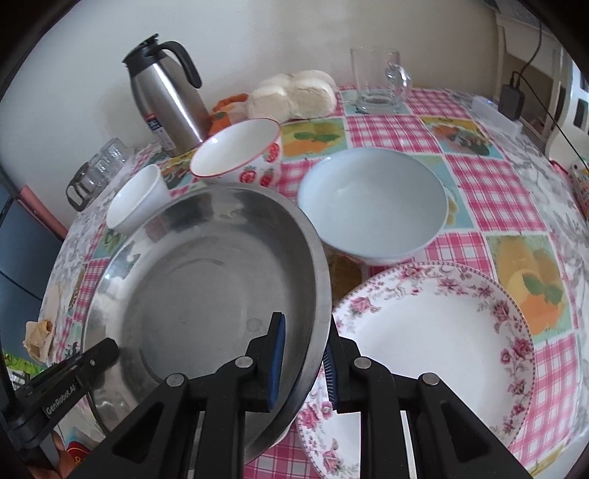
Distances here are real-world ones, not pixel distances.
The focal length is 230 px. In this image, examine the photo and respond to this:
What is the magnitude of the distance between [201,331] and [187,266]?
62 mm

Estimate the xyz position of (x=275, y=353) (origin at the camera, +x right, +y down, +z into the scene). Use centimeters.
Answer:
(-0.9, 3.8, 8.6)

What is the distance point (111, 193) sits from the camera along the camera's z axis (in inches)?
17.07

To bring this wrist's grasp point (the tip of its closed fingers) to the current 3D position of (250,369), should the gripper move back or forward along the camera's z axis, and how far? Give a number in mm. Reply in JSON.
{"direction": "back", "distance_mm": 55}

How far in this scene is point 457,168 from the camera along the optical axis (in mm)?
213

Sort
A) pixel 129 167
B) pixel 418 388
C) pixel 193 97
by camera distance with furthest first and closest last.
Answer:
pixel 129 167, pixel 193 97, pixel 418 388

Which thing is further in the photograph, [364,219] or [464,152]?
[464,152]

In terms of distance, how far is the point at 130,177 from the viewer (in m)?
0.431

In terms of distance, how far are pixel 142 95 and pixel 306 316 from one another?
479 mm

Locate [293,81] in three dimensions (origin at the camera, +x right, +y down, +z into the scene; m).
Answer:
(-0.008, -0.299, 0.293)

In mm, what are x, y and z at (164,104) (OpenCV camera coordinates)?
(-252, -293, 295)

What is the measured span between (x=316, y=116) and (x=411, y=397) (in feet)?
1.273

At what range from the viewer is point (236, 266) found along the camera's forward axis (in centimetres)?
17.1

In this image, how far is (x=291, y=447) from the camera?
12.7cm

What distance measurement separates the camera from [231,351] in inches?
5.59

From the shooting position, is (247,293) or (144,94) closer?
(247,293)

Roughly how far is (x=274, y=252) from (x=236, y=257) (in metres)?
0.035

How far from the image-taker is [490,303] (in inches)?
4.90

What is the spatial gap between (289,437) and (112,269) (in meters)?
0.227

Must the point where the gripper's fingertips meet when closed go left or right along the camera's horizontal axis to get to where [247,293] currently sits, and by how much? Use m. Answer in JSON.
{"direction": "left", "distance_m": 0.038}

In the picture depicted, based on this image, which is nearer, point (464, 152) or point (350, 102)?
point (464, 152)

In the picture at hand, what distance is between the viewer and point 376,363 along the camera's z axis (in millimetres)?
75

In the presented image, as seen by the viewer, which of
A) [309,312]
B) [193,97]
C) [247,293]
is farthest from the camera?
[193,97]

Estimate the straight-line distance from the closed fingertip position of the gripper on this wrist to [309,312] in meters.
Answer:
0.008

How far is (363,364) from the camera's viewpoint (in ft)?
0.248

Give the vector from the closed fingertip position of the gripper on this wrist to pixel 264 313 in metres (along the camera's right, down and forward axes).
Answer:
(-0.024, -0.001, 0.020)

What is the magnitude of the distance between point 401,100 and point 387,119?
48mm
